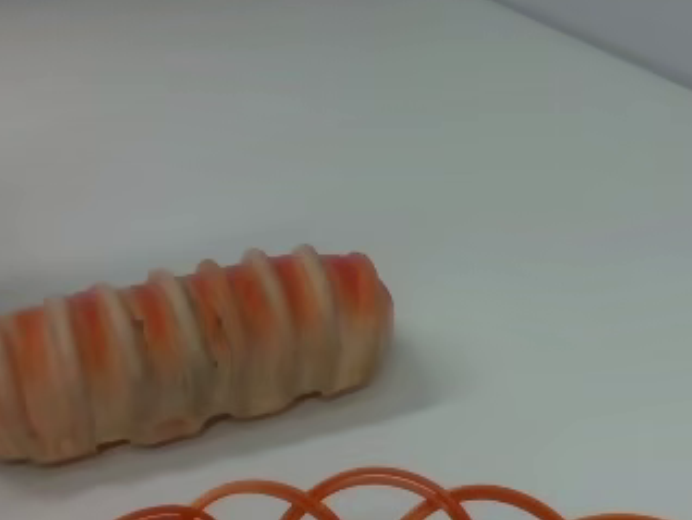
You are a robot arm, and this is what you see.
Input: how far away is the spot at pixel (553,33) from the spot at pixel (436,296)
(in mm) Leave out the unit.
Output: 337
Input: how far between the spot at pixel (325,207) and the spot at pixel (497,27)
(in mm) Leave out the unit.
Output: 275
Input: How far into the scene is the spot at pixel (553,33), counting from the camera, in mm? Leave out the unit.
Output: 789
Input: What depth does the camera see the spot at pixel (436,296) at, in mm? Leave out the unit.
Output: 500
Input: Which is at less depth: the spot at pixel (497,27) or the spot at pixel (325,207)?
Output: spot at pixel (325,207)
Input: Which is farther from the spot the photo was taken from, the spot at pixel (458,407) or the spot at pixel (9,146)?
Output: spot at pixel (9,146)
